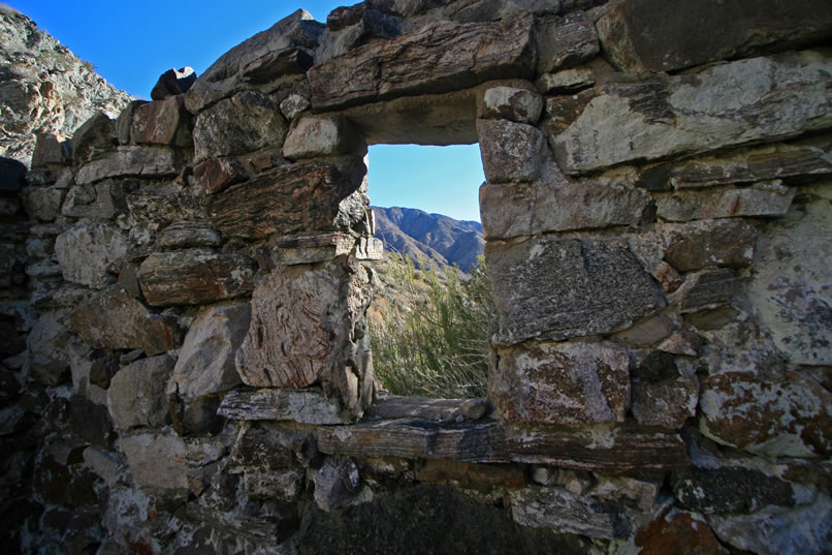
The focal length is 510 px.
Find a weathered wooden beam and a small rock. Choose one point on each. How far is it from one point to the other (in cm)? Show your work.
Weathered wooden beam: pixel (511, 443), depth ~ 200.0 cm
Small rock: pixel (562, 383), depth ~ 193.2 cm
Gap across the image ~ 30.5 cm
Depth gap = 200.0 - 193.2 = 6.8 cm
Distance = sqrt(gap across the image**2 + depth gap**2) = sqrt(30.5**2 + 6.8**2) = 31.2 cm
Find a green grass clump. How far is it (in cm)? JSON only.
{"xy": [435, 333], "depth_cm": 443.1}
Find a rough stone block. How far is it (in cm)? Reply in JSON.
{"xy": [425, 62], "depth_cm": 215.1}
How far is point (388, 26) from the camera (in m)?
2.32
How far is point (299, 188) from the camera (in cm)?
235.9
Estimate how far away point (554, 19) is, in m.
2.05
